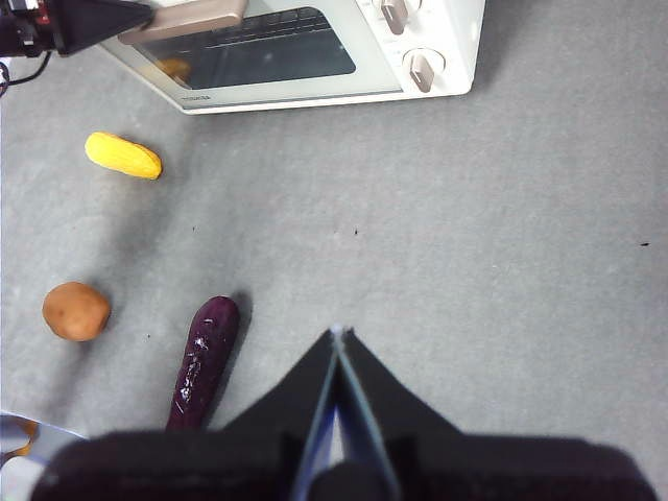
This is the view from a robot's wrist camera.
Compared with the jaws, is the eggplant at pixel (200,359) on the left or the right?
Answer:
Left.
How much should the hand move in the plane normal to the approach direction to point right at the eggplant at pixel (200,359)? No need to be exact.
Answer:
0.14 meters to the left and 0.20 meters down.
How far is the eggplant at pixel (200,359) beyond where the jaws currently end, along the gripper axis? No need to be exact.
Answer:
0.28 meters.
